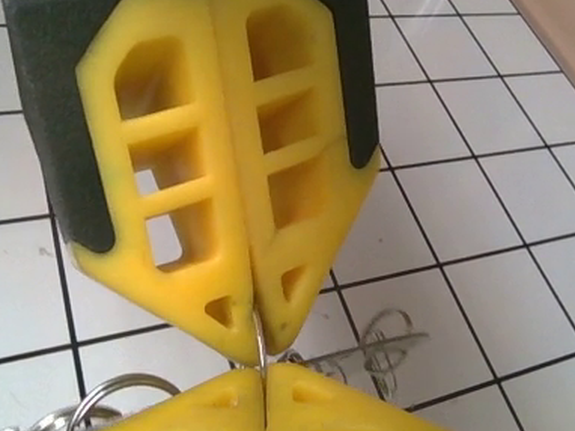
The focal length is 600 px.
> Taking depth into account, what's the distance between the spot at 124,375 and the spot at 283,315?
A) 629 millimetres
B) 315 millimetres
B
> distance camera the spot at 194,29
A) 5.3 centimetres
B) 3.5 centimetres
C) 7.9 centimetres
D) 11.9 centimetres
C
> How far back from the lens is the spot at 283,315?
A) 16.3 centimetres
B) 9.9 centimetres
B
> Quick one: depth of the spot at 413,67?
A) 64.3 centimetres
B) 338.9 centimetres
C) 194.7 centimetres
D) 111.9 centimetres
A
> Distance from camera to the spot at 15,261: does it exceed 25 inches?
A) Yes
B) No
B
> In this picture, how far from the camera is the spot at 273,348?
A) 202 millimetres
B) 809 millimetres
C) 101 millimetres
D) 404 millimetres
C
